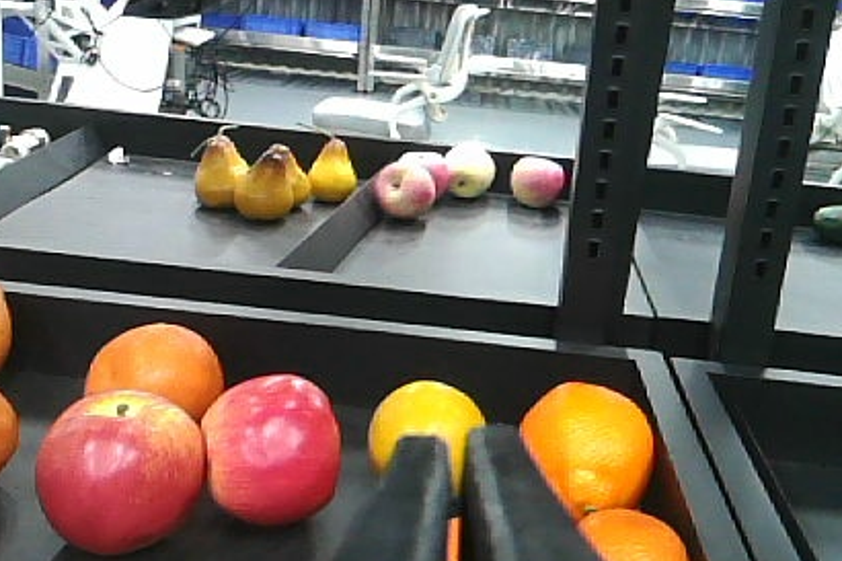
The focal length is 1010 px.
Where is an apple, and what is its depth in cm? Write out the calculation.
Location: (122, 459)
Edges: (120, 391), (120, 553)
Size in the image = 553 - 391 = 162 px
Real size ≈ 9.3 cm
Distance = focal length * real size / size in the image = 1010 * 9.3 / 162 = 58.0 cm
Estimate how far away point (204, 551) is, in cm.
61.6
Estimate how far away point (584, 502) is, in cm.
64.9
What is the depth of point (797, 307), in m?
1.170
